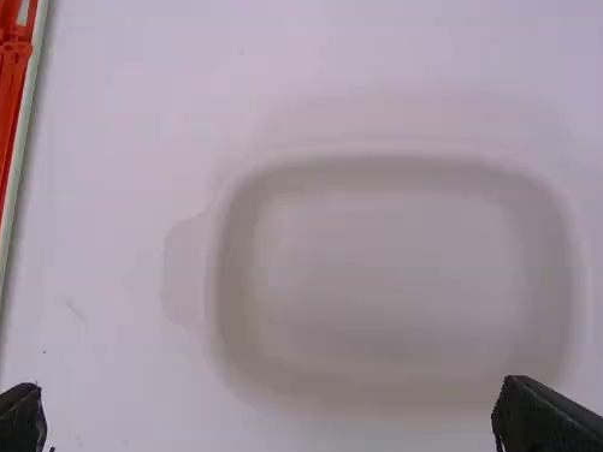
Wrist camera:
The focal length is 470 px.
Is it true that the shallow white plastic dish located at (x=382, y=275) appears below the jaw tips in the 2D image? no
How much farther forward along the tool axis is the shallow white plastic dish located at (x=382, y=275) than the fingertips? about 172 mm
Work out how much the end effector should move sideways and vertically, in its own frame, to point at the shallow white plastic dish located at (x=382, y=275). right 65 mm, down 72 mm
